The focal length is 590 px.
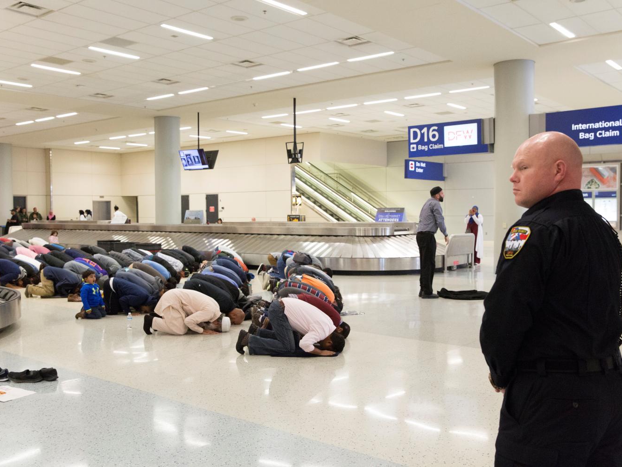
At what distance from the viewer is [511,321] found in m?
1.97

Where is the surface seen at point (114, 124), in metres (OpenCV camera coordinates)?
(-8.12, -4.50, 24.29)

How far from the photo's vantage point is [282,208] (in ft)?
97.6

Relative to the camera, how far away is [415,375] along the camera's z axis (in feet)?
18.4

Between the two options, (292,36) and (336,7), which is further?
(292,36)

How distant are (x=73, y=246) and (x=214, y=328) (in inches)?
658

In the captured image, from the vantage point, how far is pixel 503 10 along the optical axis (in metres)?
10.3

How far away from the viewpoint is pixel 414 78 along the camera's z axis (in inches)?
626

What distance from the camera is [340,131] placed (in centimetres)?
2786

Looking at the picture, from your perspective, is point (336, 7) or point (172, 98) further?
point (172, 98)

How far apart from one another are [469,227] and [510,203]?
11.4ft

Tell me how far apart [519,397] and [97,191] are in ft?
122

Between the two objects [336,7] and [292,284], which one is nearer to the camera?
[292,284]

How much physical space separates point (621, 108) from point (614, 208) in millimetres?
13410

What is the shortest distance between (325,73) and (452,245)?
5653 mm

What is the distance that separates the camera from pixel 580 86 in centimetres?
1717

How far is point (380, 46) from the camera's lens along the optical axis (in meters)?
12.9

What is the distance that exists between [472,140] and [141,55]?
26.6 ft

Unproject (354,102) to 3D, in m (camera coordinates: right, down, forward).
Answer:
(1.50, -4.52, 20.28)

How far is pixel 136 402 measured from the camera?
4850 millimetres

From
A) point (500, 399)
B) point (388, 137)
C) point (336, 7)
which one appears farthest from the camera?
point (388, 137)

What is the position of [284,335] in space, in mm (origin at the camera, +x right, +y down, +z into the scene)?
(-286, 1114, 6438)

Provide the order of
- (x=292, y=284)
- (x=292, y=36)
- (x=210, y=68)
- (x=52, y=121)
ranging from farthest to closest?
(x=52, y=121)
(x=210, y=68)
(x=292, y=36)
(x=292, y=284)
